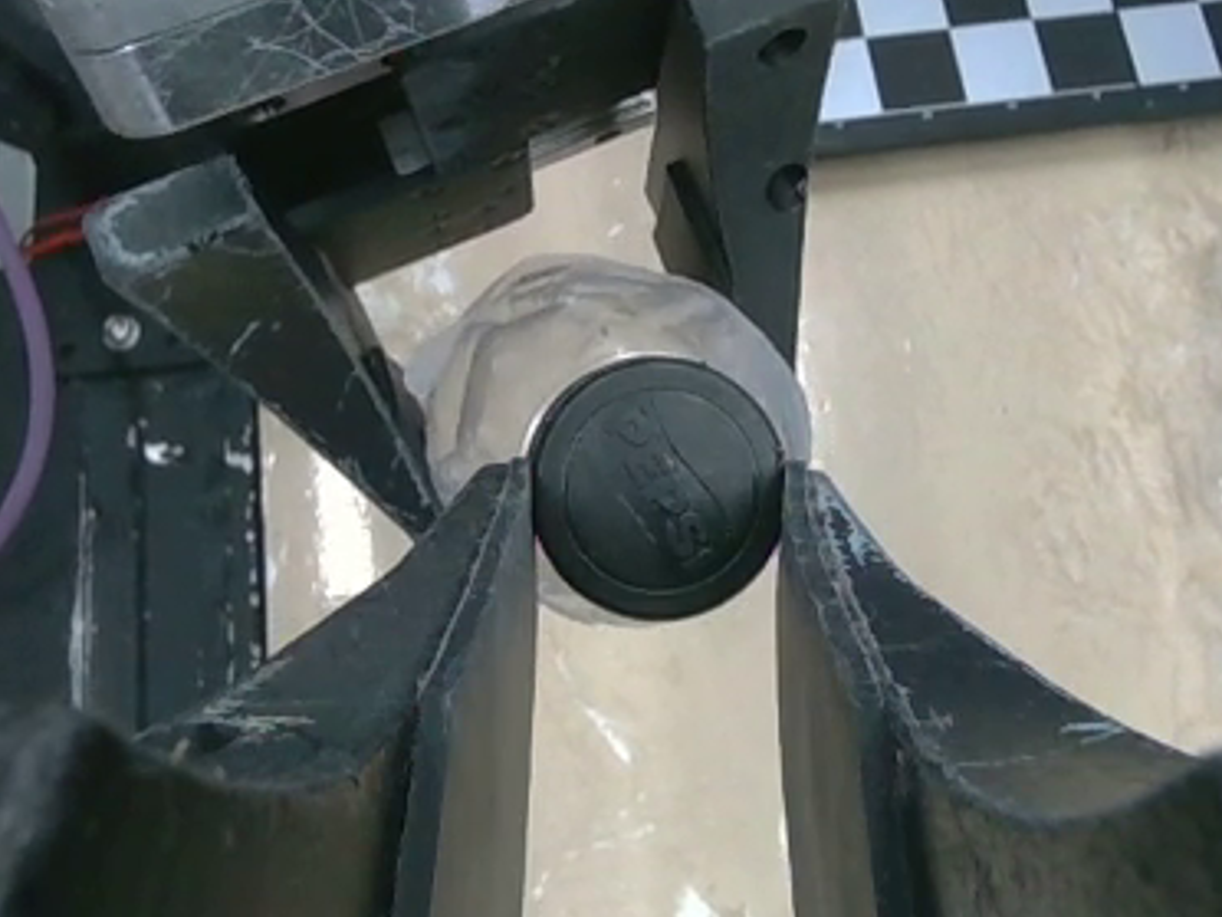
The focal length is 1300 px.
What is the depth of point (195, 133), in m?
0.177
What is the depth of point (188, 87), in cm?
11.6
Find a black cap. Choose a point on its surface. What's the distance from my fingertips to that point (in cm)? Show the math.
Where the fingertips would meet: pixel (660, 494), depth ~ 14.9 cm
Black cap: pixel (658, 465), depth ~ 14.4 cm
Ahead = object depth - fingertip depth = 14.4 - 14.9 = -0.5 cm
Right of the fingertips ~ 0.0 cm
Down from the fingertips ~ -0.4 cm
Straight-line distance = sqrt(ahead**2 + right**2 + down**2) = sqrt((-0.5)**2 + 0.0**2 + (-0.4)**2) = 0.6 cm
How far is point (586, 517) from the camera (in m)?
0.142
